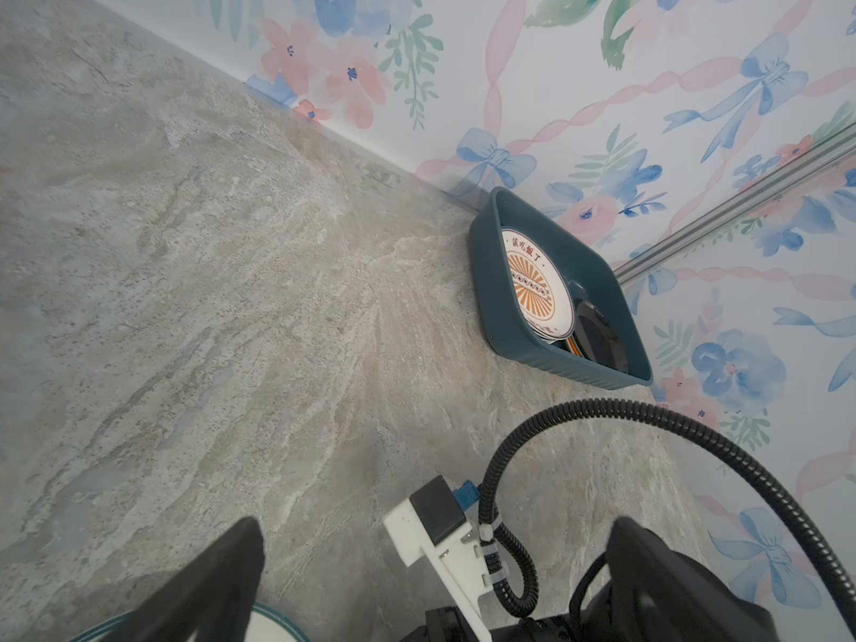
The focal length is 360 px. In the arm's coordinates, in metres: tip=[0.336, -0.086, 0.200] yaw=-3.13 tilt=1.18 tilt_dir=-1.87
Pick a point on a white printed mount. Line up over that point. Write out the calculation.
White printed mount: at (428, 527)
Going straight down, the gripper lands at: (247, 575)
Gap right in the picture ≈ 0.076 m
Gap up in the picture ≈ 0.021 m
Picture right, in the arm's axes = (cos(yaw), sin(yaw)) = (cos(-3.13), sin(-3.13)) = (-1.000, -0.012)
Picture up, in the arm's axes = (-sin(yaw), cos(yaw)) = (0.012, -1.000)
Move = gap right × picture right + gap up × picture up = 0.076 × (-1.000, -0.012) + 0.021 × (0.012, -1.000) = (-0.076, -0.022) m
Goal = tip + move = (0.336, -0.086) + (-0.076, -0.022) = (0.260, -0.108) m
Length of the move = √((-0.076)² + (-0.022)²) = 0.079 m
Already lined up (within 0.02 m)? 0.079 ≥ 0.02, so no
